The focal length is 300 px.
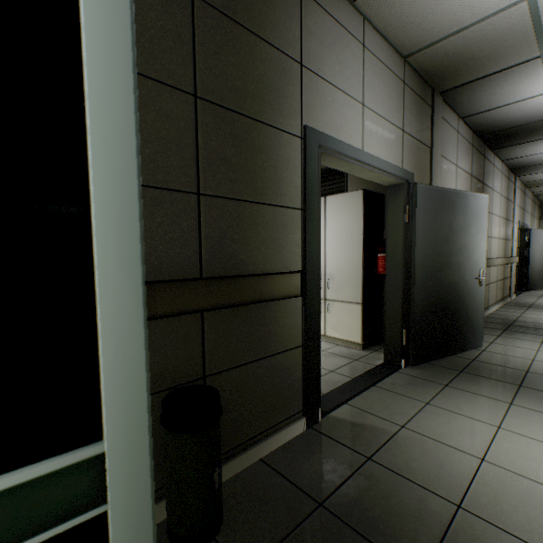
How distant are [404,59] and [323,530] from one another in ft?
13.1

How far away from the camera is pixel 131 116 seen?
1.74 feet

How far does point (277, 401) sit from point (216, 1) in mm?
2368

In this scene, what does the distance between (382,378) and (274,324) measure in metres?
1.73

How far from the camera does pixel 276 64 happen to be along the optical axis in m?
1.88

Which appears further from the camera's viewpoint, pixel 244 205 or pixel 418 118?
pixel 418 118

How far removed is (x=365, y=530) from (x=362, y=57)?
3.30m

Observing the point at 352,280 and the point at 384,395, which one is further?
the point at 352,280

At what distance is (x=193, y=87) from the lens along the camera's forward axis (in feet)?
4.94

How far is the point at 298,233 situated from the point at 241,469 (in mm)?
1545

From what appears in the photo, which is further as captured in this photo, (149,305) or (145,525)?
(149,305)

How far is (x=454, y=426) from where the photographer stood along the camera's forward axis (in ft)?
7.19

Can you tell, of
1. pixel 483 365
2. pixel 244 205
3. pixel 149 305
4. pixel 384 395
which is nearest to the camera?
pixel 149 305

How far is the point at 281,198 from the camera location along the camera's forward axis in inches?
77.0

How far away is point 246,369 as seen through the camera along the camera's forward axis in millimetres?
1799

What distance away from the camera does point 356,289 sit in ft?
12.9

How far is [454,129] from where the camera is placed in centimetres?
428

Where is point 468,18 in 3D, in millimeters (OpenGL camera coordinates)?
(1684, 2153, -2549)

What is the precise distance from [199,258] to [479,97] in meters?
4.37

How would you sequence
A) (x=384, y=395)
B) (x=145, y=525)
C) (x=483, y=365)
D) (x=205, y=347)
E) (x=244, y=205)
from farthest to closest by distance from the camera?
(x=483, y=365), (x=384, y=395), (x=244, y=205), (x=205, y=347), (x=145, y=525)

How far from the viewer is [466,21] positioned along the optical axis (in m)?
2.58

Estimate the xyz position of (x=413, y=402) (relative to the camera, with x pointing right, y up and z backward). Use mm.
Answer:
(1242, -1148, -2556)

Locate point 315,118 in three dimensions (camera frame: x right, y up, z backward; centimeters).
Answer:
(32, 111, -217)
